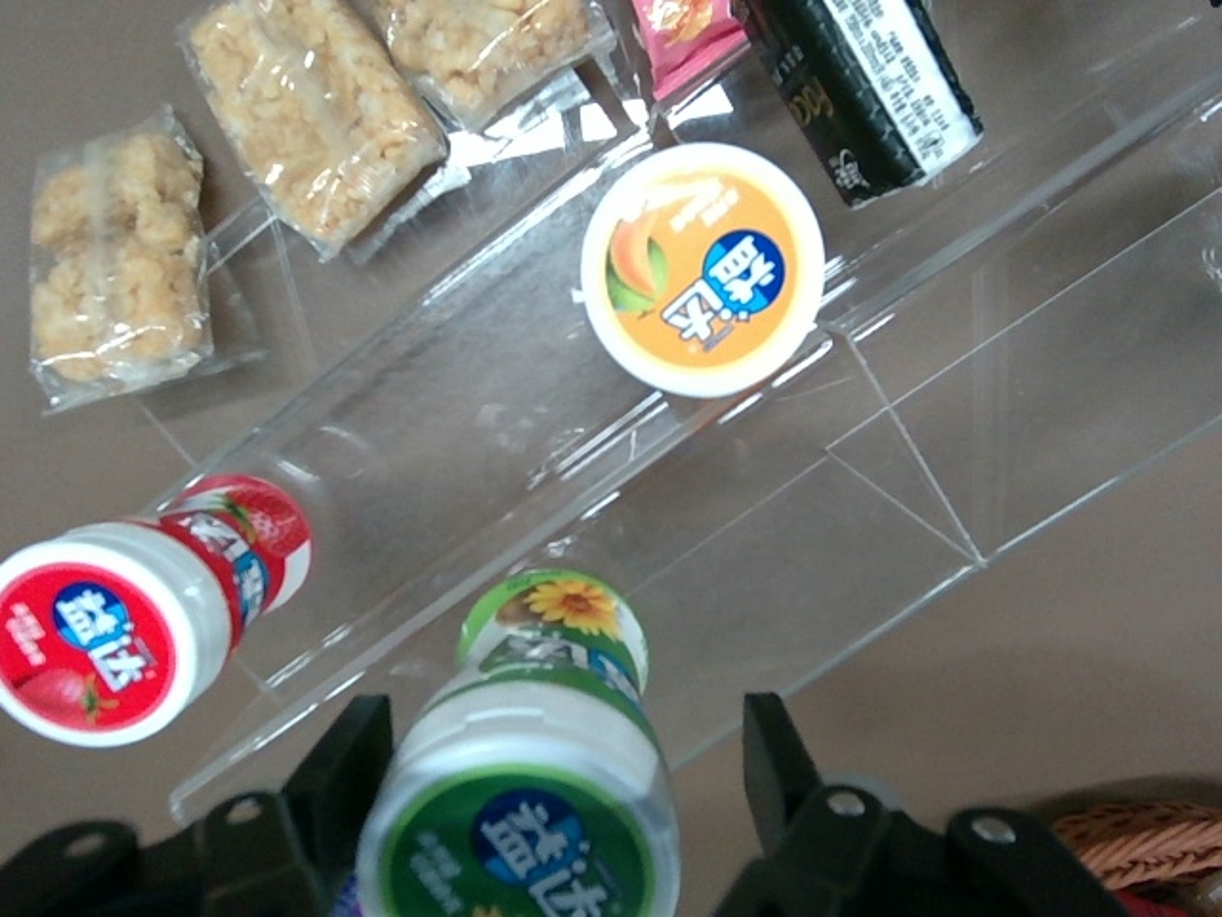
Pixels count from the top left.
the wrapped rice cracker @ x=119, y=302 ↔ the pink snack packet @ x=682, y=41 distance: 23.1 centimeters
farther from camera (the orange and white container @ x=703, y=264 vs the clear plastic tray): The clear plastic tray
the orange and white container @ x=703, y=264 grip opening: 5.4 centimeters
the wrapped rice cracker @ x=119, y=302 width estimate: 6.6 centimeters
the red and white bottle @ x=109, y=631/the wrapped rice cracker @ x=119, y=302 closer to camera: The red and white bottle
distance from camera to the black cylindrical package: 18.1 centimeters
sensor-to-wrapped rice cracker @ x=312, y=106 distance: 27.8 centimeters
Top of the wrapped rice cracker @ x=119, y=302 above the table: 5.7 centimeters
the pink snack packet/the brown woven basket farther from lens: The brown woven basket
